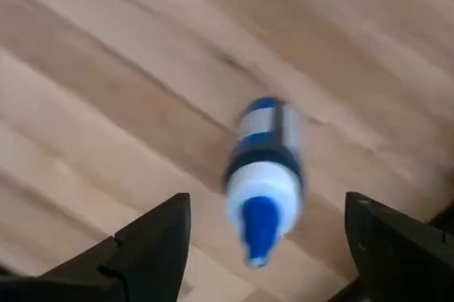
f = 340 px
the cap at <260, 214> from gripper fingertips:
0.008 m
